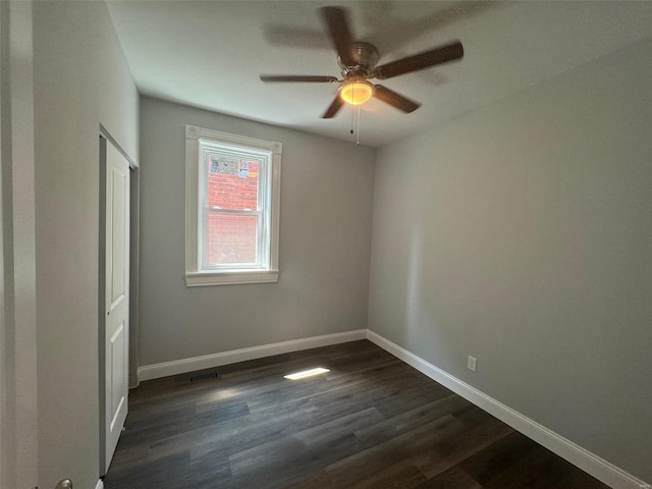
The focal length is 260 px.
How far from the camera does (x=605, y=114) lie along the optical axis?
1587 mm

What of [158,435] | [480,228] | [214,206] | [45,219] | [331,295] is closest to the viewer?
[45,219]

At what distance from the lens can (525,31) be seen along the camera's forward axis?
4.70ft

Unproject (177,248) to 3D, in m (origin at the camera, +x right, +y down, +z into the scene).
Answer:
(-1.42, 0.03, 2.50)

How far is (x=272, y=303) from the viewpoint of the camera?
9.73ft

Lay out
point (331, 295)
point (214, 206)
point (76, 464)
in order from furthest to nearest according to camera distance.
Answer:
point (331, 295)
point (214, 206)
point (76, 464)

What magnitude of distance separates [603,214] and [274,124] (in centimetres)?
279

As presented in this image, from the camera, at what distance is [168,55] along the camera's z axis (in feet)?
5.68

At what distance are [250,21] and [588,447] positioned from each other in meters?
3.26

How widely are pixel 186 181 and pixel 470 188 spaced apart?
2619 millimetres

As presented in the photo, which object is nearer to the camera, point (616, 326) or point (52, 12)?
point (52, 12)

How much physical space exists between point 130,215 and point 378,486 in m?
2.64

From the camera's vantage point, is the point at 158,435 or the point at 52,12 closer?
the point at 52,12

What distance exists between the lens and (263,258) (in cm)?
296

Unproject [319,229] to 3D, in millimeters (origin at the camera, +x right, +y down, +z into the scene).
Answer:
(-80, -179, 3168)

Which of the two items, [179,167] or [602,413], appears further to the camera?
[179,167]

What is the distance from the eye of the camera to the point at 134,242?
7.29 ft

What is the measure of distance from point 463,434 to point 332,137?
3096mm

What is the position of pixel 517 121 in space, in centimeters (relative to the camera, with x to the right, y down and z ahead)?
(147, -94, 201)

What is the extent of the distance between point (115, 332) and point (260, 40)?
2033 mm

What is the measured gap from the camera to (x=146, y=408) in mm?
2074

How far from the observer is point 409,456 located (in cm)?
172

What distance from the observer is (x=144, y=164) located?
2322 millimetres
